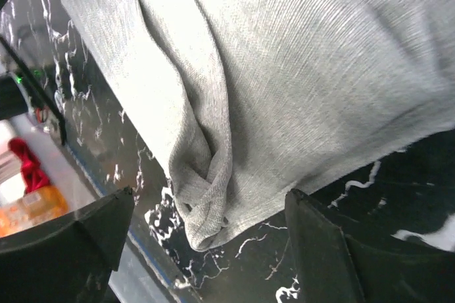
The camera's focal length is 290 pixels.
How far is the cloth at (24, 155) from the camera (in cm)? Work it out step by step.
Physical span ≈ 14.5 cm
Opposite edges: (17, 137), (37, 188)
Span in pixels = sqrt((37 - 17)^2 + (188 - 137)^2) = 55 px
Depth = focal length * physical span / span in pixels = 290 * 14.5 / 55 = 76.5 cm
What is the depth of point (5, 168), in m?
0.752
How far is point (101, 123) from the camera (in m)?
0.309
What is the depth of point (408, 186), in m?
0.111
